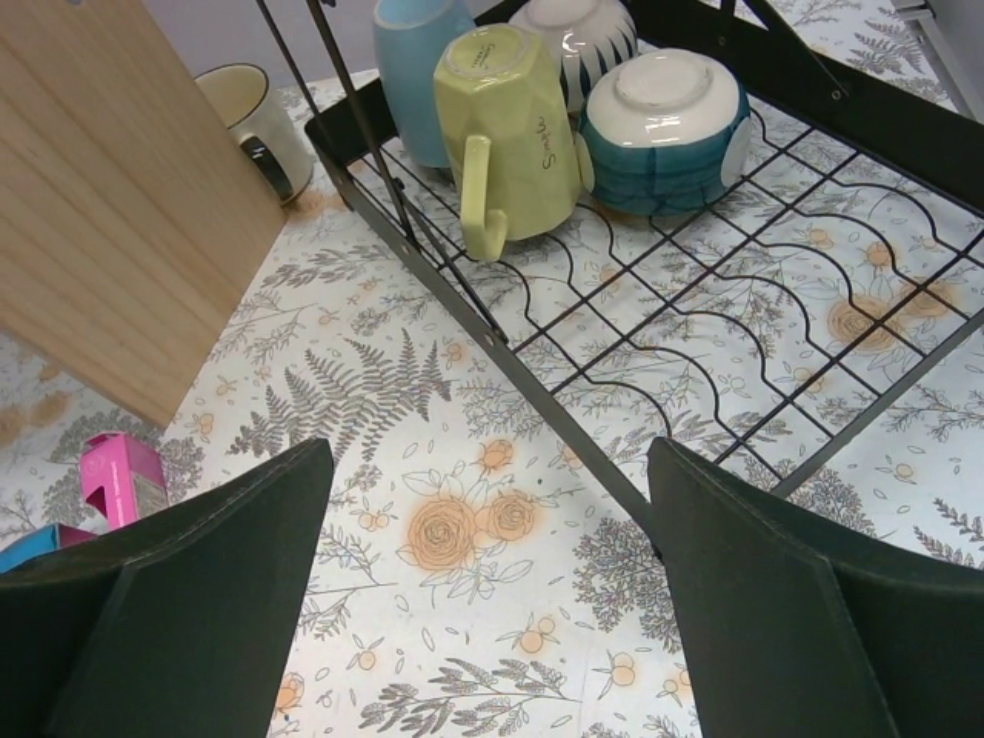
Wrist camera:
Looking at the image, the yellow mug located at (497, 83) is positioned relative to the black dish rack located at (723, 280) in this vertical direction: up.
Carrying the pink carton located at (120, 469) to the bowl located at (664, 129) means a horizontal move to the right in the frame.
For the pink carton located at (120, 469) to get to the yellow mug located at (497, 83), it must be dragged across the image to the right.
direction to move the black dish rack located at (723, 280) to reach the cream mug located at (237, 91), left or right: left
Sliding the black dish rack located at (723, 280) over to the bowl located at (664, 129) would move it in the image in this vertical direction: up.
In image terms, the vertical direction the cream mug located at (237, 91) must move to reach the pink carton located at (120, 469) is down.
